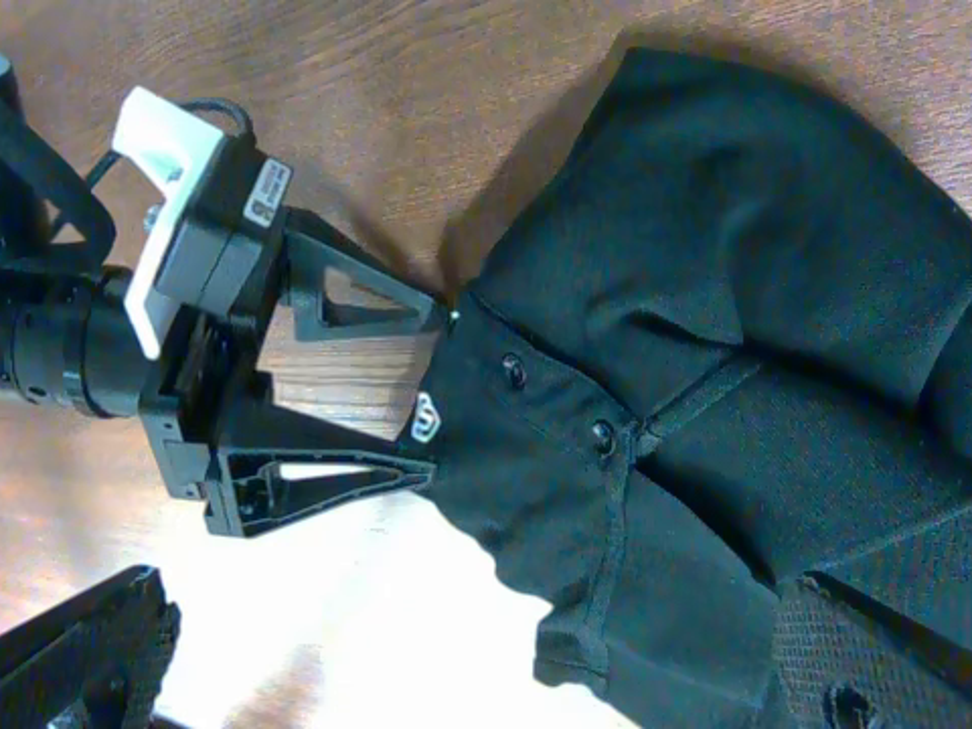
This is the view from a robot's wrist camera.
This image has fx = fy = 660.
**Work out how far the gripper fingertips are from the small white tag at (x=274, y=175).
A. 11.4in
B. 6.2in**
B

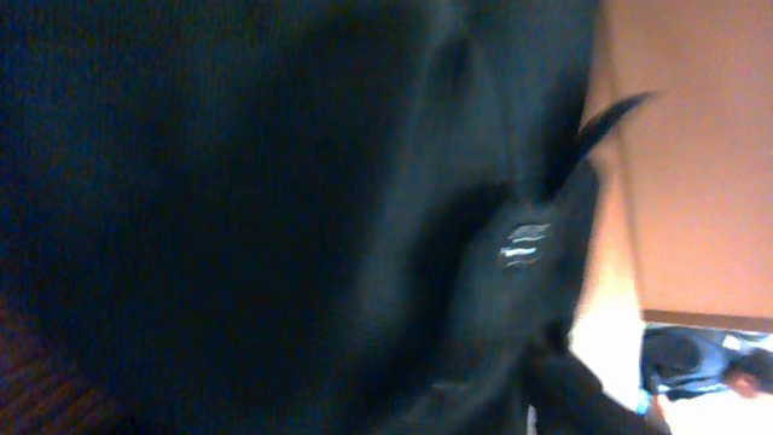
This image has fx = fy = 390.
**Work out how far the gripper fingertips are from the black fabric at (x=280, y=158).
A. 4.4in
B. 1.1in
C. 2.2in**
C

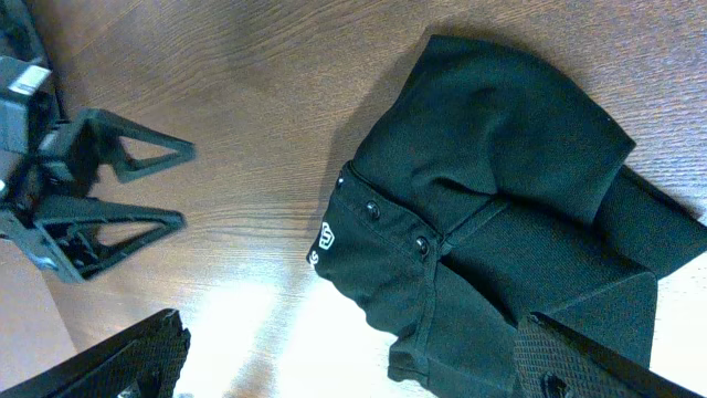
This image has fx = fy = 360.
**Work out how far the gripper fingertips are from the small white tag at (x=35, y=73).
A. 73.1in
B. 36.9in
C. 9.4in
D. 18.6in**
C

